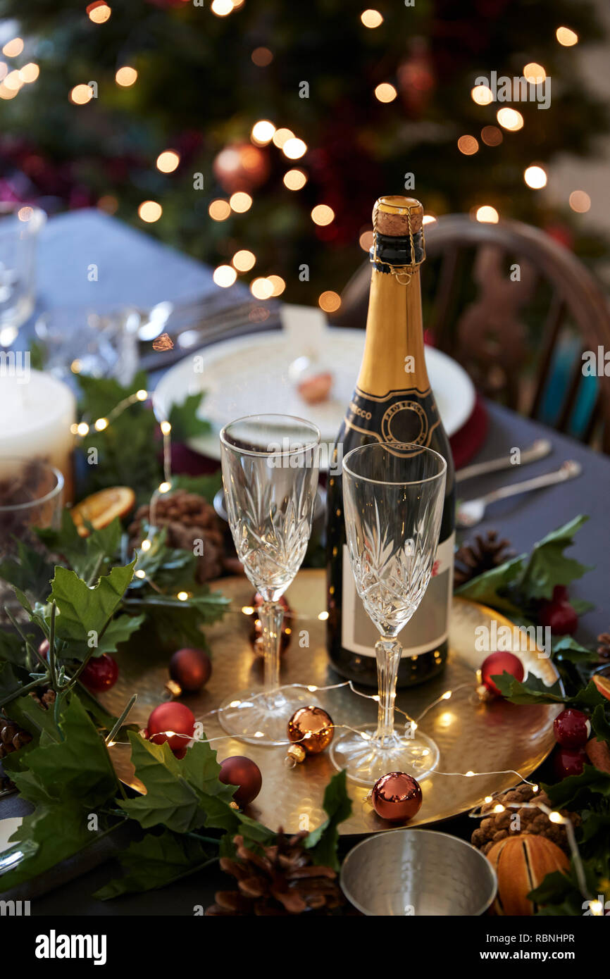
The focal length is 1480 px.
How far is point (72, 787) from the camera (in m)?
0.848
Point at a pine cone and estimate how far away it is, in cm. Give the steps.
Pixel: (277, 881)
Edges: (216, 892), (336, 879)
Apparent size = sqrt((336 - 216)^2 + (892 - 879)^2) = 121 px
True size ≈ 6.4 cm
Distance = focal length * true size / apparent size = 1480 * 6.4 / 121 = 78.3 cm
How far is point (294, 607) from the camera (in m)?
1.063
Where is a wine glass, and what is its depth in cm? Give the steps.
Pixel: (389, 587)
Edges: (384, 775), (396, 442)
Apparent size = sqrt((396 - 384)^2 + (775 - 442)^2) = 333 px
True size ≈ 19.6 cm
Distance = focal length * true size / apparent size = 1480 * 19.6 / 333 = 87.1 cm
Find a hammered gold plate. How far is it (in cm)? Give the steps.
Pixel: (300, 664)
Edges: (104, 695), (550, 738)
Apparent size = sqrt((550 - 104)^2 + (738 - 695)^2) = 448 px
True size ≈ 28.9 cm
Distance = focal length * true size / apparent size = 1480 * 28.9 / 448 = 95.5 cm
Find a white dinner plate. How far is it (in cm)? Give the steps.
Pixel: (274, 391)
Edges: (157, 386), (471, 383)
Apparent size = sqrt((471 - 157)^2 + (386 - 383)^2) = 314 px
True size ≈ 28.9 cm
Distance = focal length * true size / apparent size = 1480 * 28.9 / 314 = 136.2 cm
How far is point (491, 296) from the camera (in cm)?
154.7
